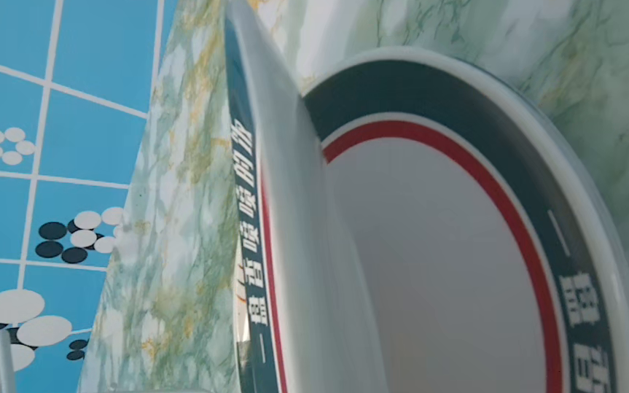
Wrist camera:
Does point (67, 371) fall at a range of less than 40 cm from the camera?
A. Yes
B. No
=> B
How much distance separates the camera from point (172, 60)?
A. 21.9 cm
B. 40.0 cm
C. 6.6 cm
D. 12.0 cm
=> B
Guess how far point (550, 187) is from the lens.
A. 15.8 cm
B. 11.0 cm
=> B
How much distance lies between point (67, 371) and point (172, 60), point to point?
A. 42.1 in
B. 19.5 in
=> B
